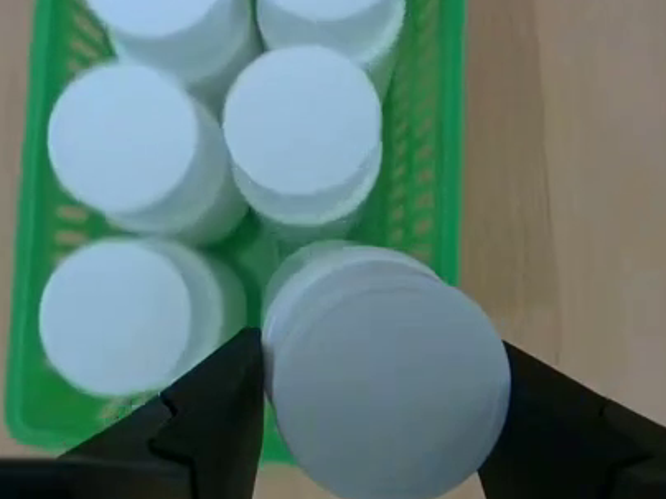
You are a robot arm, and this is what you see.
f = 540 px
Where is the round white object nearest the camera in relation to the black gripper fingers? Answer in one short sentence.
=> It is between the two black gripper fingers.
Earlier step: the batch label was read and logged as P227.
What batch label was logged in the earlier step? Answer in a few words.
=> Batch label P227
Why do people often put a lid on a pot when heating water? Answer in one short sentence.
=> A lid keeps heat in, so the water boils sooner.
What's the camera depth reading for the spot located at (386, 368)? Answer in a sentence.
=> The spot located at (386, 368) has a depth from the camera of 3.1 in.
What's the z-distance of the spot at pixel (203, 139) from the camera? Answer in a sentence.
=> The distance between the lens and the spot at pixel (203, 139) is 4.9 in.
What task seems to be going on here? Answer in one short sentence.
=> The gripper seems to be putting a white-capped container into a basket or taking it out.
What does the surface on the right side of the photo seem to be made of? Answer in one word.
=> Wood
